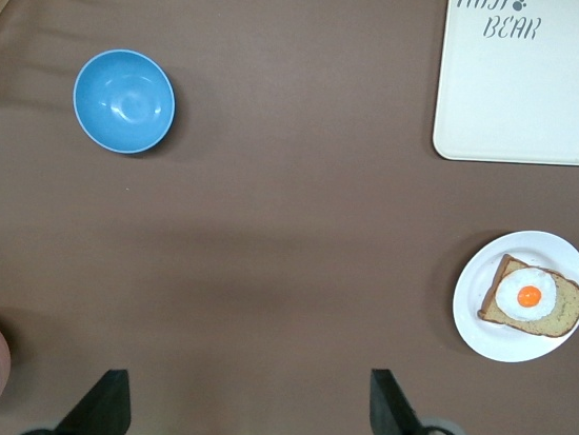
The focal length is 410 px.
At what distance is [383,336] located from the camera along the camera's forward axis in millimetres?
687

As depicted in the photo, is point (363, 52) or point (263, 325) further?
point (263, 325)

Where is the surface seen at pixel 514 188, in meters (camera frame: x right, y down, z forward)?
(0.355, -0.046, 0.652)

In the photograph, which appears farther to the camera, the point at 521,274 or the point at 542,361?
the point at 542,361

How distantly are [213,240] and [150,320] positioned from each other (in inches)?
6.77

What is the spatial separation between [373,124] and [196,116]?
0.264 meters

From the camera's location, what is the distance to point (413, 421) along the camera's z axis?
0.377 feet

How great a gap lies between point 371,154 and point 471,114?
0.161 m

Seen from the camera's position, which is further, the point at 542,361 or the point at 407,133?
the point at 542,361

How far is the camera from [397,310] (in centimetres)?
68.0

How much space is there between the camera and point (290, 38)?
0.587 metres

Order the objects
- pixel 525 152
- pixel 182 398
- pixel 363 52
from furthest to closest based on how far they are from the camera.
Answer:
pixel 182 398 > pixel 525 152 > pixel 363 52

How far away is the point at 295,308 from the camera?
0.667 meters

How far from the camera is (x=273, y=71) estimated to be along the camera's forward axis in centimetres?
59.4

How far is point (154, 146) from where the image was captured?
1.984 feet

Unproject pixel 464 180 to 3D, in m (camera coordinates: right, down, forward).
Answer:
(0.273, -0.057, 0.645)

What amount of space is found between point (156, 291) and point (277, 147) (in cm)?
29.8

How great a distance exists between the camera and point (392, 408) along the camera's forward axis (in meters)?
0.121

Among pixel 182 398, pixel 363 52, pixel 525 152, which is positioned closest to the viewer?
pixel 363 52

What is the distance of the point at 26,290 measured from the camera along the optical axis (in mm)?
633

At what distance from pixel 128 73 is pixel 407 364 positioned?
63.9cm

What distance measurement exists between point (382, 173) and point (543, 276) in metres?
0.287

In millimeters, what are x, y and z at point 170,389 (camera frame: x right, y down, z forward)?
(-204, 293, 682)
